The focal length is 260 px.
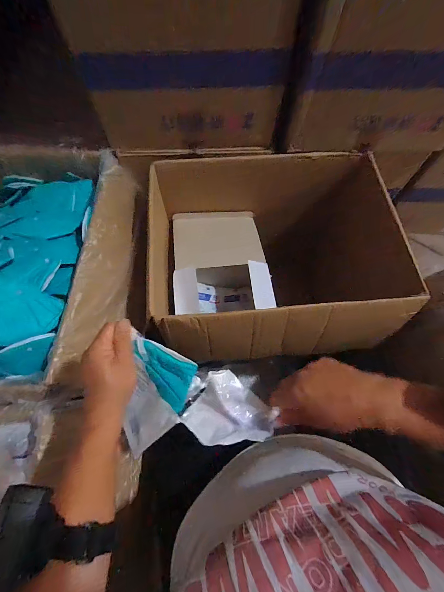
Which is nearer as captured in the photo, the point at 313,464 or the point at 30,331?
the point at 313,464

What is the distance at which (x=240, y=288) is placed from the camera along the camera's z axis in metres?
0.860

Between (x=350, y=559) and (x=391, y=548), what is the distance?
0.096 feet

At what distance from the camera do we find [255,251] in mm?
807

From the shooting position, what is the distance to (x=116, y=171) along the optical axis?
25.52 inches

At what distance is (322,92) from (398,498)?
2.252 ft

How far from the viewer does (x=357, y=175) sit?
670 millimetres

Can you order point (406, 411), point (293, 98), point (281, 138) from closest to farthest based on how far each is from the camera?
point (406, 411) → point (293, 98) → point (281, 138)

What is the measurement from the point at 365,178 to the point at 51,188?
2.688 ft

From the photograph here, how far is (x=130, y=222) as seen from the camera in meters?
0.675

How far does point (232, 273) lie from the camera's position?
85.2 centimetres

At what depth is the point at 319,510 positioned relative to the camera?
0.232 metres

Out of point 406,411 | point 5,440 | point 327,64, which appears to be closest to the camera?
point 406,411

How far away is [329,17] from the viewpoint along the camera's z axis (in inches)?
17.75

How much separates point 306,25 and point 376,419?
66.3 centimetres

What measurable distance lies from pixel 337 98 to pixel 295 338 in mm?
525

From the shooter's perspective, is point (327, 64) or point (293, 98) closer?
point (327, 64)

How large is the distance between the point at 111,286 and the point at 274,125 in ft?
1.802

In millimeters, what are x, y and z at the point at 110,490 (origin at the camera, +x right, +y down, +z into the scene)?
(-113, 197, 262)

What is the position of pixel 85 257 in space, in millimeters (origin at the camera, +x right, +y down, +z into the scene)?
(-282, -79, 537)

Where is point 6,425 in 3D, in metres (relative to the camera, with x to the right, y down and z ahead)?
(-0.364, 0.219, 0.439)

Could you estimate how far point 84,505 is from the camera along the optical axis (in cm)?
24.1
